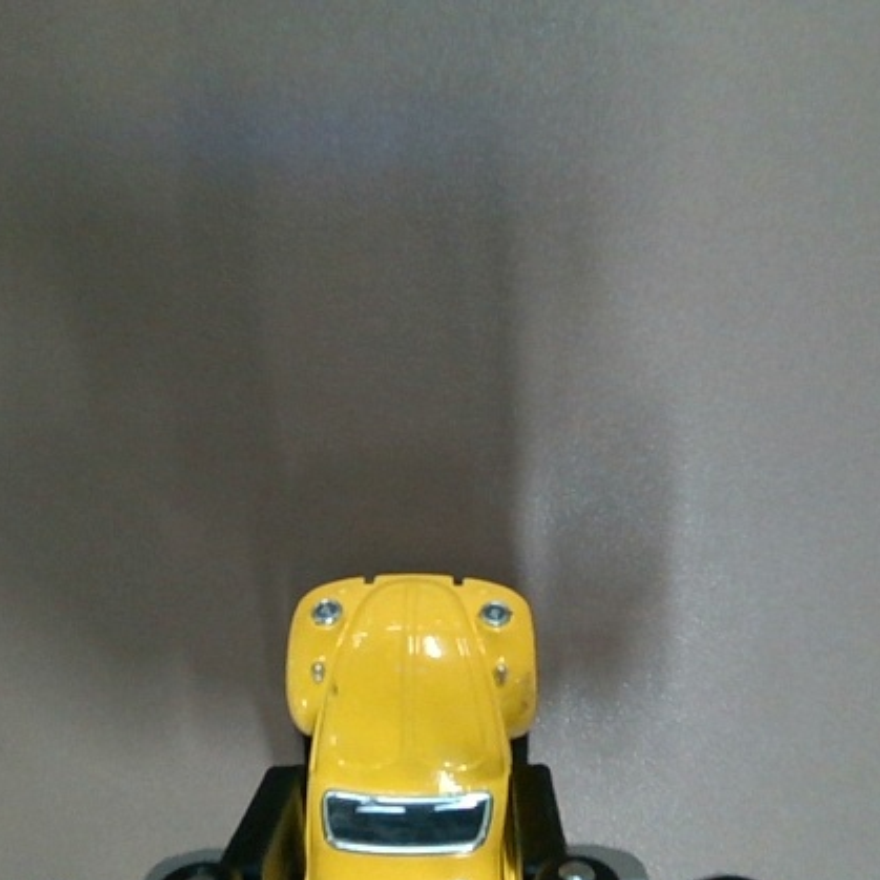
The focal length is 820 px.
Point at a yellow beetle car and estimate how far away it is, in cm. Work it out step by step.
Pixel: (408, 666)
Endpoints: (307, 791), (509, 791)
Size in the image = 509 - 307 = 202 px
True size ≈ 3.4 cm
Depth = focal length × true size / size in the image = 820 × 3.4 / 202 = 13.8 cm
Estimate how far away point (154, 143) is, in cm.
14.9
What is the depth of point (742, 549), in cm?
16.3
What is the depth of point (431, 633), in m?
0.142
